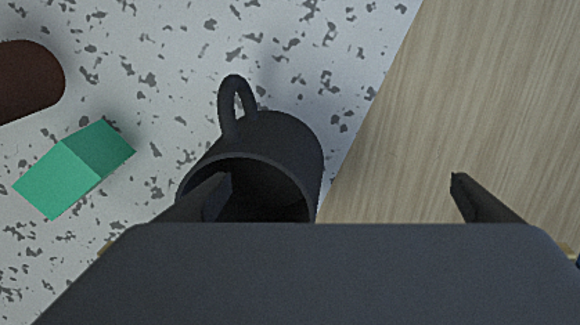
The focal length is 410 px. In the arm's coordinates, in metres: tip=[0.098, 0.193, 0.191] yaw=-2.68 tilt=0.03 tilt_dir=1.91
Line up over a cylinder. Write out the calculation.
Cylinder: at (20, 80)
Spot straight below the gripper: (346, 87)
Offset right in the picture: about -0.208 m
Offset up in the picture: about 0.014 m
Picture right, in the arm's axes = (cos(yaw), sin(yaw)) = (cos(-2.68), sin(-2.68)) = (-0.895, -0.445)
Picture up, in the arm's axes = (-sin(yaw), cos(yaw)) = (0.445, -0.895)
Move = offset right * picture right + offset up * picture up = -0.208 * (-0.895, -0.445) + 0.014 * (0.445, -0.895) = (0.192, 0.080) m
New position = tip + move = (0.098, 0.193) + (0.192, 0.080) = (0.290, 0.273) m
Length of the move = sqrt(0.192^2 + 0.080^2) = 0.208 m
Lined up before the move (within 0.02 m)? 0.208 >= 0.02, so no
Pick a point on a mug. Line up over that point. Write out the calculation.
Mug: at (255, 177)
Spot straight below the gripper: (346, 87)
Offset right in the picture: about -0.072 m
Offset up in the picture: about -0.071 m
Picture right, in the arm's axes = (cos(yaw), sin(yaw)) = (cos(-2.68), sin(-2.68)) = (-0.895, -0.445)
Picture up, in the arm's axes = (-sin(yaw), cos(yaw)) = (0.445, -0.895)
Move = offset right * picture right + offset up * picture up = -0.072 * (-0.895, -0.445) + (-0.071) * (0.445, -0.895) = (0.033, 0.096) m
New position = tip + move = (0.098, 0.193) + (0.033, 0.096) = (0.131, 0.289) m
Length of the move = sqrt(0.033^2 + 0.096^2) = 0.102 m
Lined up before the move (within 0.02 m)? 0.102 >= 0.02, so no
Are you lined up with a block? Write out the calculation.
Block: at (74, 169)
Spot straight below the gripper: (346, 87)
Offset right in the picture: about -0.183 m
Offset up in the picture: about -0.044 m
Picture right, in the arm's axes = (cos(yaw), sin(yaw)) = (cos(-2.68), sin(-2.68)) = (-0.895, -0.445)
Picture up, in the arm's axes = (-sin(yaw), cos(yaw)) = (0.445, -0.895)
Move = offset right * picture right + offset up * picture up = -0.183 * (-0.895, -0.445) + (-0.044) * (0.445, -0.895) = (0.144, 0.121) m
New position = tip + move = (0.098, 0.193) + (0.144, 0.121) = (0.242, 0.314) m
Length of the move = sqrt(0.144^2 + 0.121^2) = 0.188 m
Lined up (within 0.02 m)? 0.188 >= 0.02, so no
